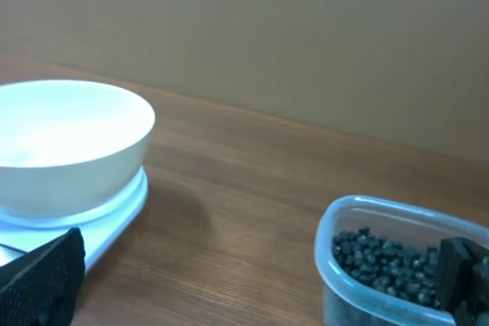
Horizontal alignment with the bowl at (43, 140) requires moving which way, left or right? Going by the photo, left.
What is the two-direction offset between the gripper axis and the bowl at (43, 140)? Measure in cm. The gripper should go 23.3cm left and 11.0cm down.
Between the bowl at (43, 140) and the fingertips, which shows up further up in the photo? In the photo, the bowl at (43, 140) appears further up.
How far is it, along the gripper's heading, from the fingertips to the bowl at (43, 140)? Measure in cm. 26.7cm forward.
